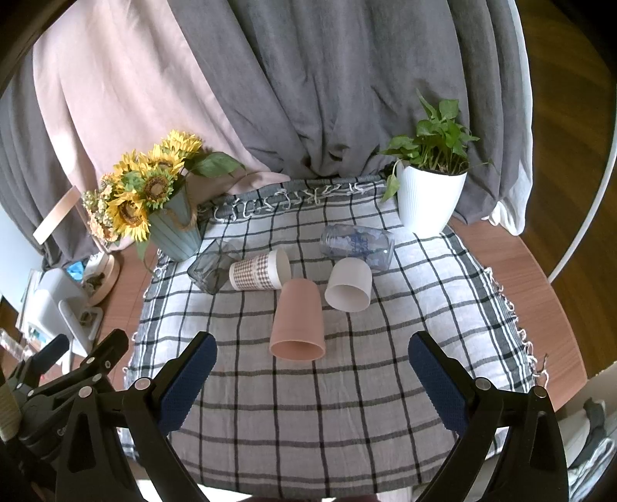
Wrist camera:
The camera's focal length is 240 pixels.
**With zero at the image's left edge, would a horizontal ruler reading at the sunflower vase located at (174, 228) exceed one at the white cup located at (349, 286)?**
no

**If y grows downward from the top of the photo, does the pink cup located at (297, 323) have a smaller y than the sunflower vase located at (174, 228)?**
no

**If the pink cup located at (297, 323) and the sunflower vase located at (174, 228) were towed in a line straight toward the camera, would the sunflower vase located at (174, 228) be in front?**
no

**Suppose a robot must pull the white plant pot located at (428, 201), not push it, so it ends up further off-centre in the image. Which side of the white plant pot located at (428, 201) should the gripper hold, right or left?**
right

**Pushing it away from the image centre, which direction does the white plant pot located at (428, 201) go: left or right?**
right

